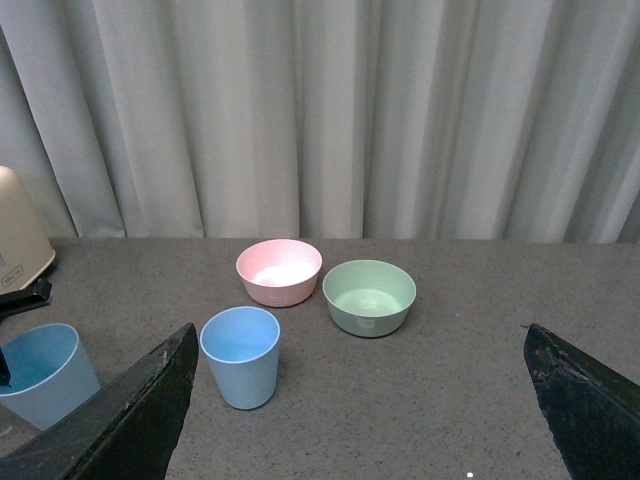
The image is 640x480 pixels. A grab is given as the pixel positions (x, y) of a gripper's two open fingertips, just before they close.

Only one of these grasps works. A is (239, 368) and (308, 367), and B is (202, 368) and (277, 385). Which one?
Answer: B

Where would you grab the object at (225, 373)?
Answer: [[198, 384], [292, 366]]

